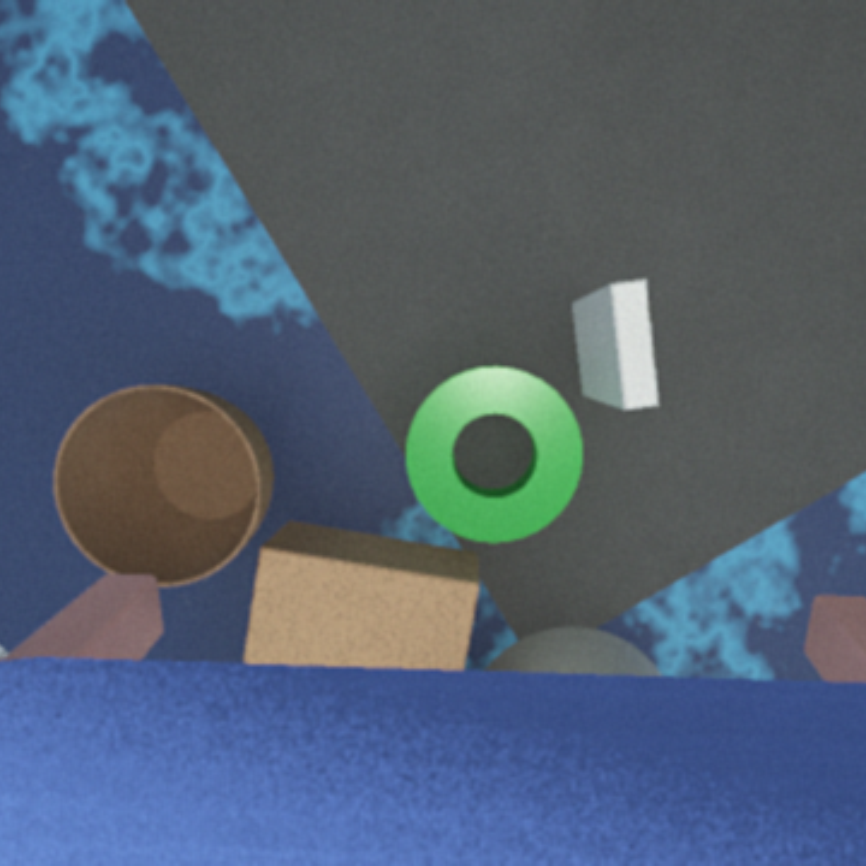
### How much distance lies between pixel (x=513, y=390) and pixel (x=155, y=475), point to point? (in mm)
144

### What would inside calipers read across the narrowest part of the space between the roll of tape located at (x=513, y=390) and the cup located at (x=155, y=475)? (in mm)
48

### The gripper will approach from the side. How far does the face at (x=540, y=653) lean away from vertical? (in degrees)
1

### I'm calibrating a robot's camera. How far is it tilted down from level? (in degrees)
83

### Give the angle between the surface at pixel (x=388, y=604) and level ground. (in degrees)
0

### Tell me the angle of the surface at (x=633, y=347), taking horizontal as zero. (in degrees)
1

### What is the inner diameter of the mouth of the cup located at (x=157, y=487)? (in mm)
65

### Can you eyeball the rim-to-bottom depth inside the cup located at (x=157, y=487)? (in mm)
47

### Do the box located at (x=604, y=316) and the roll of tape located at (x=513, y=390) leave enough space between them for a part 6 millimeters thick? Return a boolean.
True

